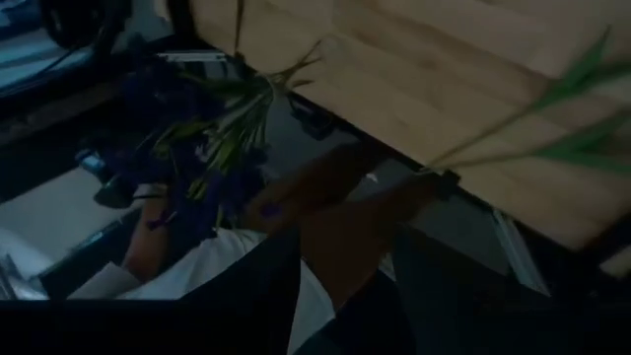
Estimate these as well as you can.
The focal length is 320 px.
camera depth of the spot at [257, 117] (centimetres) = 38.3
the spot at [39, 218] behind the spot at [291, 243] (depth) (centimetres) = 247.0
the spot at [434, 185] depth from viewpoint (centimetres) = 51.1
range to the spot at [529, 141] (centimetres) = 37.7
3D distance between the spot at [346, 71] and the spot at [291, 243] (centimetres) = 46.9
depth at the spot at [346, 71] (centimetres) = 51.2
